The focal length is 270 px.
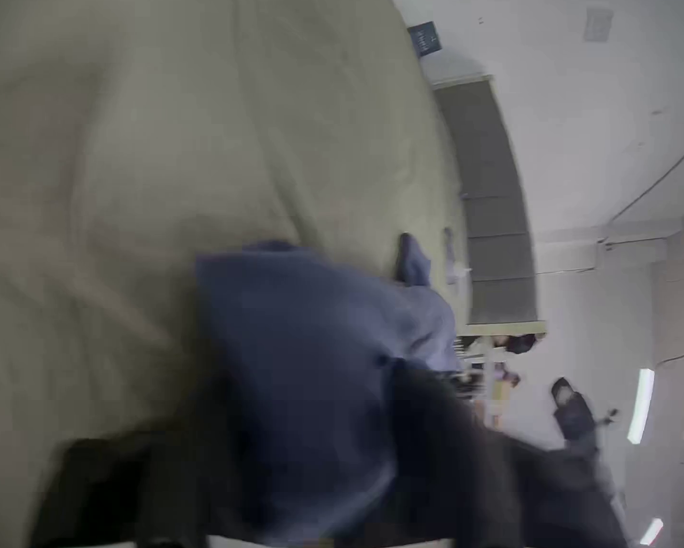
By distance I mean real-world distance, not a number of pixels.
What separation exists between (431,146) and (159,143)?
25.34 inches

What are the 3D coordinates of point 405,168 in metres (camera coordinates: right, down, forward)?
(0.086, -0.140, 0.341)

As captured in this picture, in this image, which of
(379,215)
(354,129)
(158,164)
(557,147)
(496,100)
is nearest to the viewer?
(158,164)

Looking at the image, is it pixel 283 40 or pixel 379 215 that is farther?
pixel 379 215

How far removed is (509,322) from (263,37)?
1052 mm

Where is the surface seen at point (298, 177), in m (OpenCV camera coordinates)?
(-0.022, -0.049, 0.131)

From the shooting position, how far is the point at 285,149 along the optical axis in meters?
0.121

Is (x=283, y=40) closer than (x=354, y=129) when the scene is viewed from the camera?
Yes

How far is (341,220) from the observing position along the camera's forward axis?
0.176m

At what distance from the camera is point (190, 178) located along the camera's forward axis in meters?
0.076

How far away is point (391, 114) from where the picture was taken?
30.1cm

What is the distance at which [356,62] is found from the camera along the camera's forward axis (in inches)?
8.19

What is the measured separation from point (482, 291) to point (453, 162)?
1.630 feet

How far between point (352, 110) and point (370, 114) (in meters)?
0.051

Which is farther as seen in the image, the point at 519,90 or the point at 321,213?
the point at 519,90

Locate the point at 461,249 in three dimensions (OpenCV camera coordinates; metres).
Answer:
(0.414, -0.077, 0.878)

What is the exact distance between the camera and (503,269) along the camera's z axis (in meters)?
0.888

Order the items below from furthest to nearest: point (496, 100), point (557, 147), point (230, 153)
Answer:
point (557, 147), point (496, 100), point (230, 153)

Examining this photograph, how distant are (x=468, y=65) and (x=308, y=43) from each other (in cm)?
136.1

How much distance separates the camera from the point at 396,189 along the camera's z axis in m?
0.295

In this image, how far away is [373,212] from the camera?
0.225 meters

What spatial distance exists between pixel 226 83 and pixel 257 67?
2.6cm

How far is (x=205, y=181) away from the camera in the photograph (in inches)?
3.24
